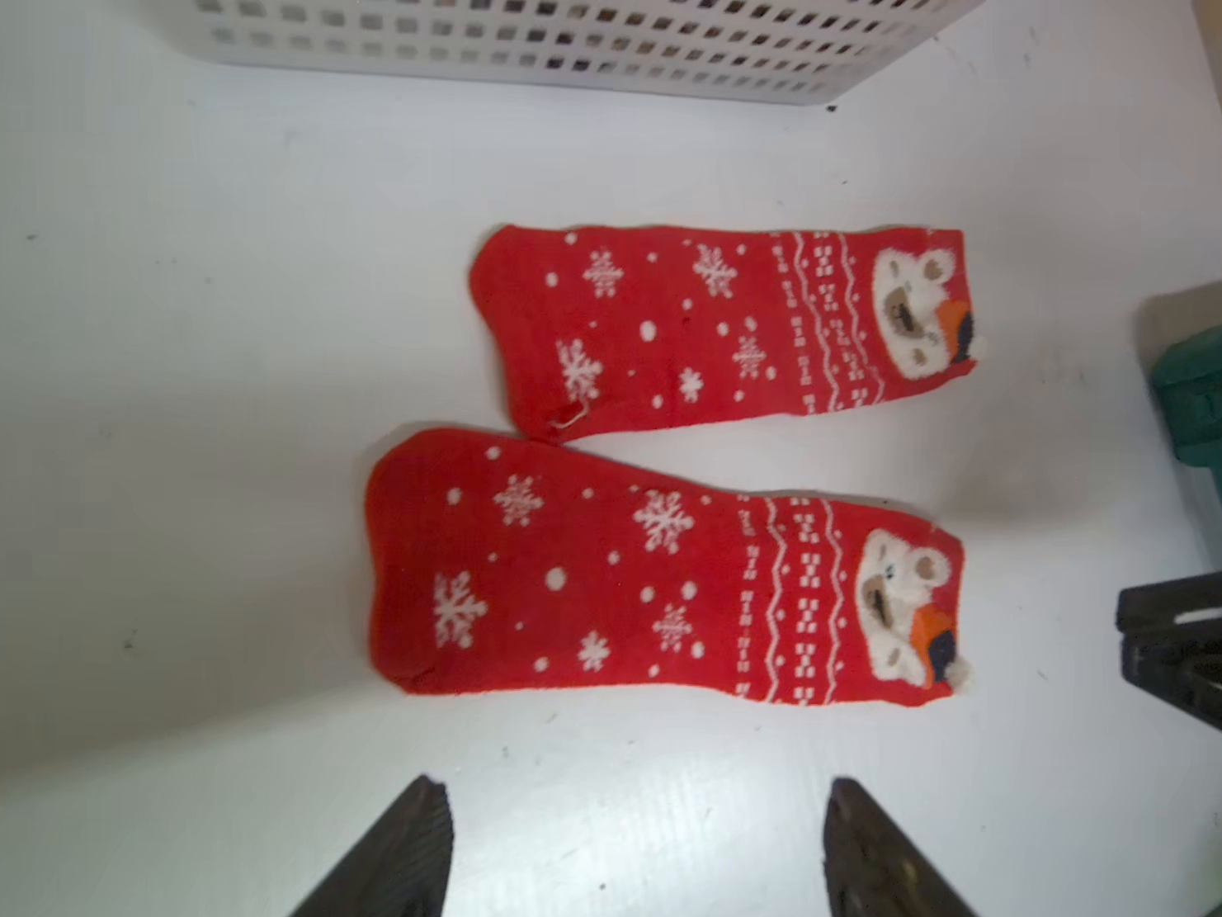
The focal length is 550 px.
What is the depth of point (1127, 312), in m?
0.346
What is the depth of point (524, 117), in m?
0.219
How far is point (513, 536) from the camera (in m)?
0.191
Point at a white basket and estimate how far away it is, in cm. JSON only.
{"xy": [741, 49], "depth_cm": 21.7}
